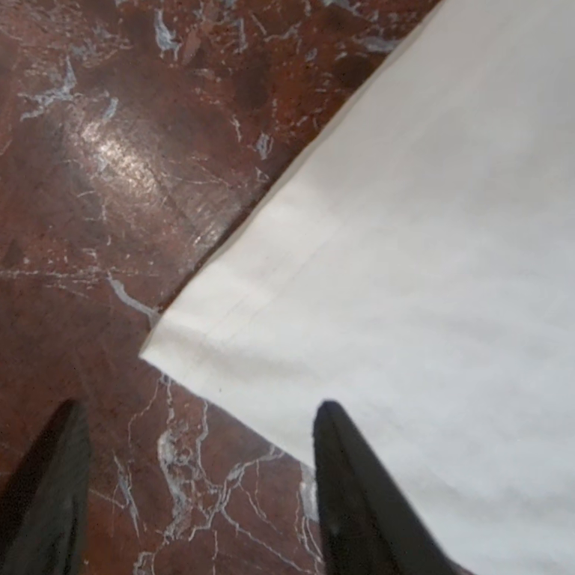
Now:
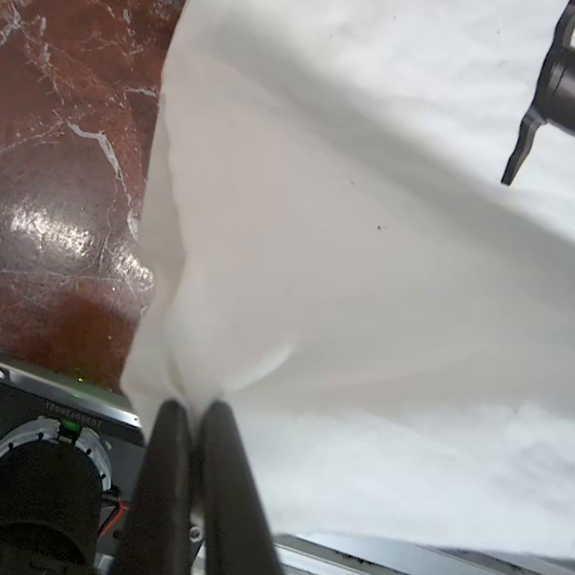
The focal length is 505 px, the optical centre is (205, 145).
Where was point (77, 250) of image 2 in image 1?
hidden
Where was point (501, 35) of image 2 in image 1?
out of view
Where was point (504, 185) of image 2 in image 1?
out of view
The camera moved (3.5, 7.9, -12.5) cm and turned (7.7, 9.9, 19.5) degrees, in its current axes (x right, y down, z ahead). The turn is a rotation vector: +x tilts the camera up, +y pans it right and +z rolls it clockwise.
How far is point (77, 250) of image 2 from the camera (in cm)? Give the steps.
Match in image 1: hidden, so can't triangulate
Depth by eye ≈ 27.5 cm
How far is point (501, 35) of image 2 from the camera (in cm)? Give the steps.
Match in image 1: out of view, so can't triangulate
Depth by eye ≈ 27.6 cm
